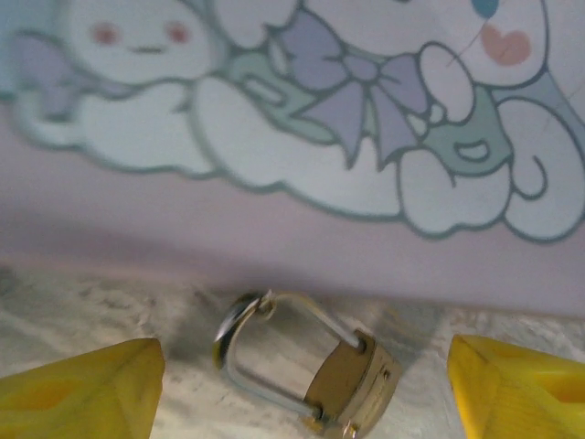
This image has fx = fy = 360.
proximity winner the spot at pixel (552,363) vs the grey marbled desk seen at (111,302) = The spot at pixel (552,363).
the spot at pixel (455,330) z distance from camera = 13.5 centimetres.
farther target (the spot at pixel (392,412), the spot at pixel (368,33)) = The spot at pixel (392,412).
the spot at pixel (86,126)-to-spot at pixel (29,280) depth gap = 5.9 centimetres.
camera range to the spot at pixel (178,340) = 10.3 centimetres.
dist the spot at pixel (392,412) to the spot at pixel (29,280) = 11.9 centimetres.
true distance the spot at pixel (178,340) to the grey marbled desk seen at (111,302) = 2.1 centimetres.
